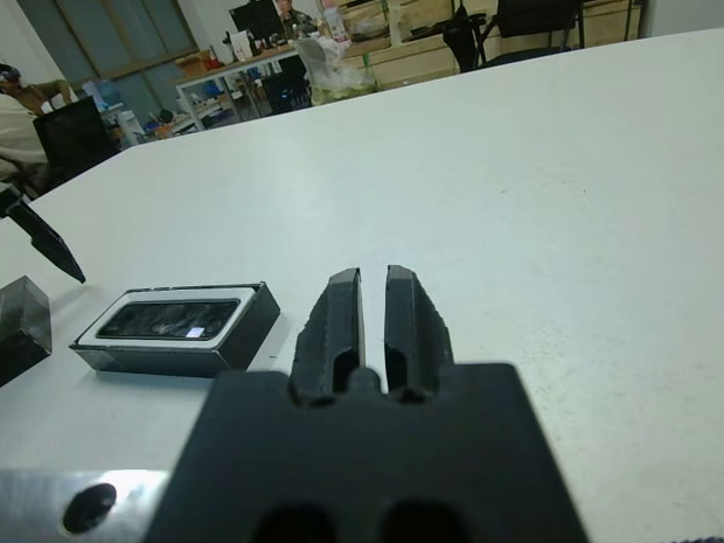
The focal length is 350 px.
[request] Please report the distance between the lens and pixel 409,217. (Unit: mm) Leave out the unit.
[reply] 252
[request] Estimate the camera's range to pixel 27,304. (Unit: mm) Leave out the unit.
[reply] 256
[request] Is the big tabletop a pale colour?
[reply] Yes, it's whitish.
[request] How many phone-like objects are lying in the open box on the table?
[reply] There is one phone-like object in the open box.
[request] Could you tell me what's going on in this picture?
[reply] A dark two-fingered gripper reaches over a large white table with an open box holding a phone-like object on the left, and a cluttered workspace with people and chairs lies in the background.
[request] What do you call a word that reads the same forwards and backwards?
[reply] A word that reads the same in both directions is called a palindrome.
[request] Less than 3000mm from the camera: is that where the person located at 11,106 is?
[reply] yes
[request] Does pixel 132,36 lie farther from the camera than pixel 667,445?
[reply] yes
